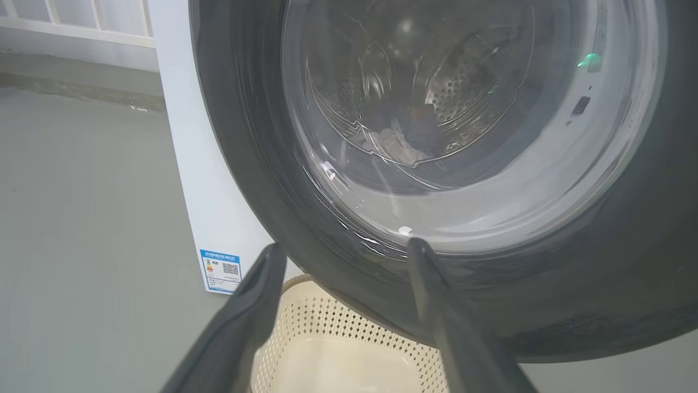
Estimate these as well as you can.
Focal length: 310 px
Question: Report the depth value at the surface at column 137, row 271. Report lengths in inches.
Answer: 23.4

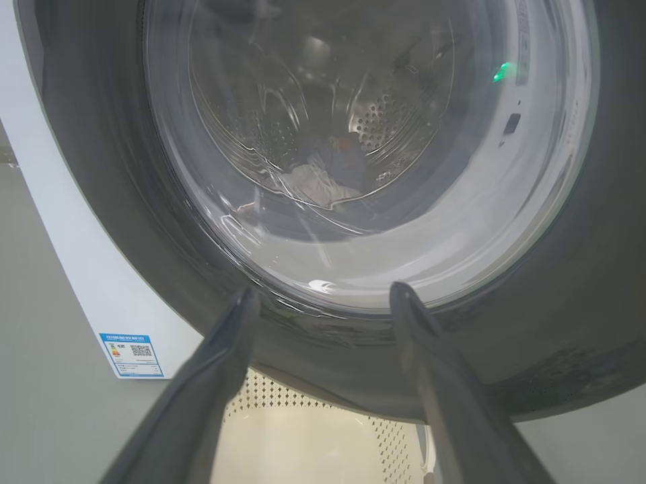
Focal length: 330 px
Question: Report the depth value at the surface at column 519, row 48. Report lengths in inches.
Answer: 11.4

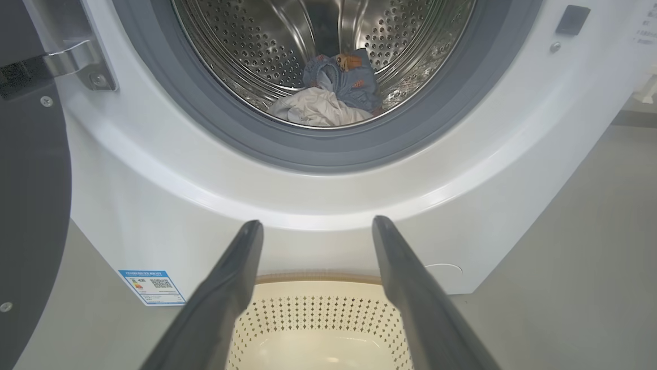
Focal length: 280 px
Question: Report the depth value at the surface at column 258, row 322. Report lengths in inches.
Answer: 16.6

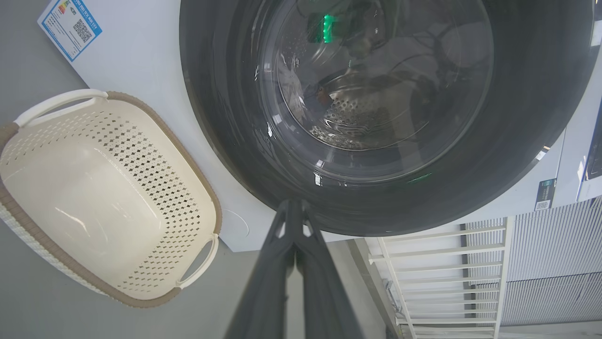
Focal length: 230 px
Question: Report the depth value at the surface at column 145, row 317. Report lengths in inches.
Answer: 15.6

